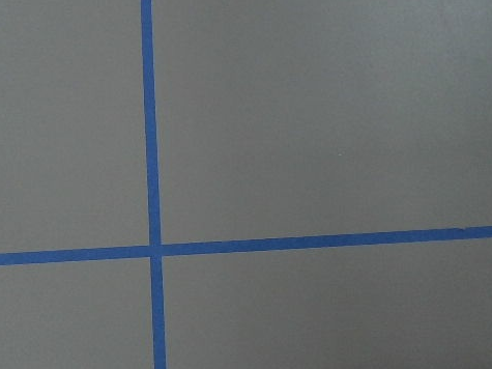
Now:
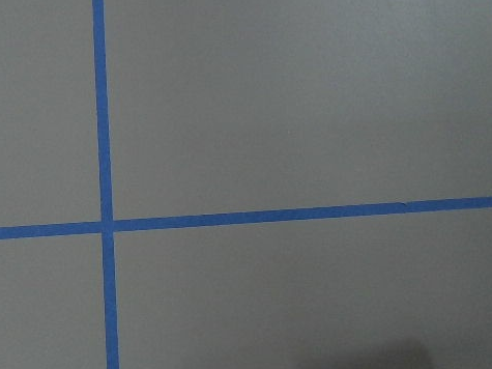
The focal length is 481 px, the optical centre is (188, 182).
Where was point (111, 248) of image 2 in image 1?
[159, 272]
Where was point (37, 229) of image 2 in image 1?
[87, 253]
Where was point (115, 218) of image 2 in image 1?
[164, 242]
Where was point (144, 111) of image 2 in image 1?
[192, 134]
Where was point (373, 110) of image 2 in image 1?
[429, 131]
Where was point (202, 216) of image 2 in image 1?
[251, 240]
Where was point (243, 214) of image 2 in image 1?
[293, 239]
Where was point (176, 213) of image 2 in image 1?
[225, 237]
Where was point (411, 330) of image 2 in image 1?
[470, 362]
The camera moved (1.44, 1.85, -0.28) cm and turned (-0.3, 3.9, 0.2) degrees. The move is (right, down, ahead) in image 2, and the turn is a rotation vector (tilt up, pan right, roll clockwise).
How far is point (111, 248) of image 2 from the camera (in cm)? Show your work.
In image 1: (159, 272)
Lens distortion: small
Corrected for the turn = (159, 272) rotated by (0.3, -3.9, -0.2) degrees = (126, 270)
Disparity in y = 270 - 248 = 22 px
Pixels from centre = 270 - 182 = 88 px
Depth = (focal length * move down - pixels from centre * move ahead) / disparity = (481 * 1.85 - 88 * (-0.28)) / 22 = (889.85 - (-24.64)) / 22 = 914.49 / 22 = 41.6 cm
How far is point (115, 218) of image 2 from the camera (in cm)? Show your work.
In image 1: (164, 242)
Lens distortion: small
Corrected for the turn = (164, 242) rotated by (0.3, -3.9, -0.2) degrees = (131, 240)
Disparity in y = 240 - 218 = 22 px
Pixels from centre = 240 - 182 = 58 px
Depth = (focal length * move down - pixels from centre * move ahead) / disparity = (481 * 1.85 - 58 * (-0.28)) / 22 = (889.85 - (-16.24)) / 22 = 906.09 / 22 = 41.2 cm
